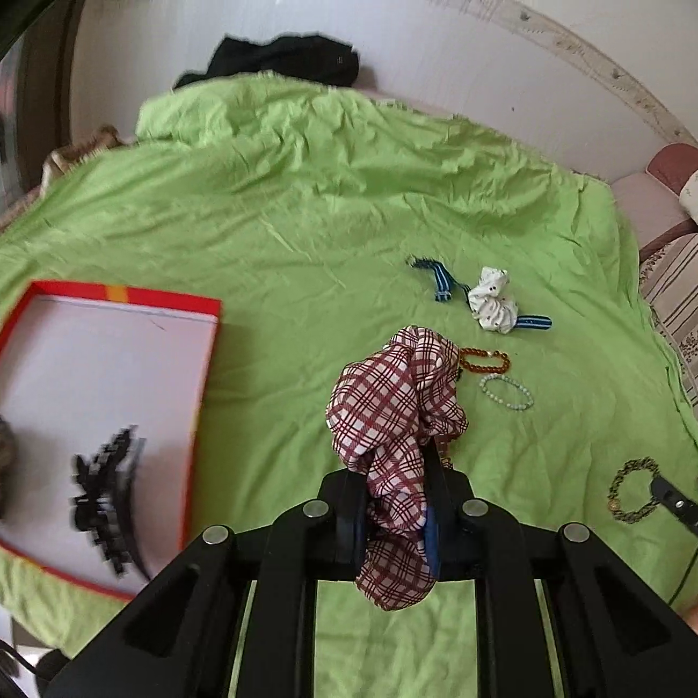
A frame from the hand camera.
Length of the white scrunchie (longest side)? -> 8.8 cm or so.
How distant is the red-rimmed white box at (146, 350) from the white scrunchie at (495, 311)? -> Roughly 39.7 cm in a straight line.
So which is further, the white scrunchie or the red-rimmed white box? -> The white scrunchie.
